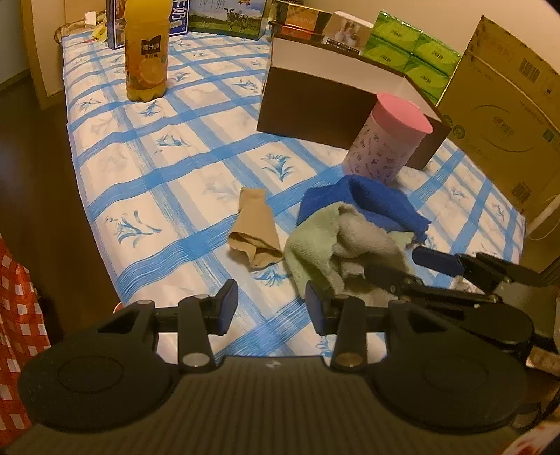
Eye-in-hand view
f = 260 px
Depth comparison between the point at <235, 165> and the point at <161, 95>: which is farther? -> point at <161, 95>
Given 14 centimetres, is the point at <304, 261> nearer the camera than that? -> No
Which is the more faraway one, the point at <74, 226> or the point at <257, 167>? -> point at <74, 226>
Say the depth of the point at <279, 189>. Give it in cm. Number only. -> 34.5
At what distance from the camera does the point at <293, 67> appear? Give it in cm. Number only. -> 52.8
